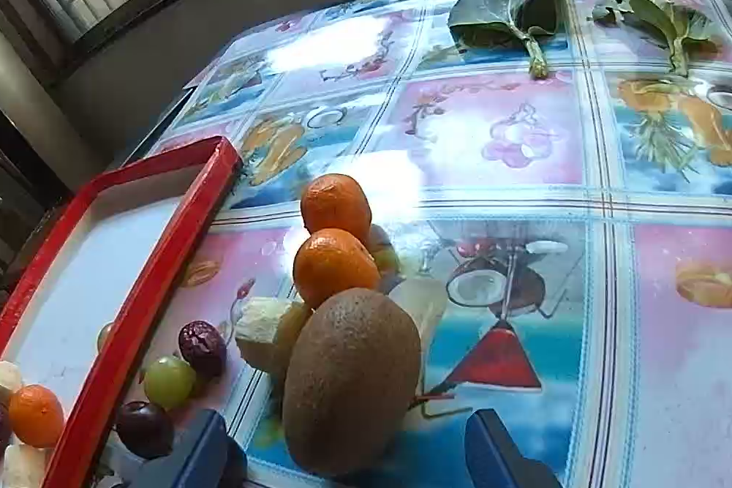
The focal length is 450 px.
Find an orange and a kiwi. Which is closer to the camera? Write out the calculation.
Orange: pixel (333, 263), depth: about 16.9 cm
Kiwi: pixel (354, 372), depth: about 12.8 cm
Comparison: 12.8 < 16.9
Closer to the camera: kiwi
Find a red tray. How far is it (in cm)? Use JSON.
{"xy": [82, 269], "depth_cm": 32.9}
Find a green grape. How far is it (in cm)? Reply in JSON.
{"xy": [171, 378], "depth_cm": 19.1}
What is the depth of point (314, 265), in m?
0.171
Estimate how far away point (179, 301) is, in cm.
24.9
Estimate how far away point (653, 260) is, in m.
0.146
